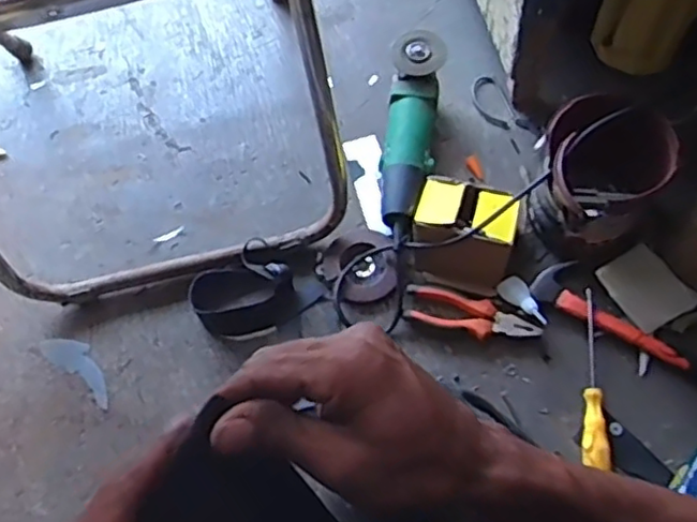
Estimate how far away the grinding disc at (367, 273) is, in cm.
87.4
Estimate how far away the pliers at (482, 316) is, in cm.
83.2
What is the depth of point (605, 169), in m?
0.759
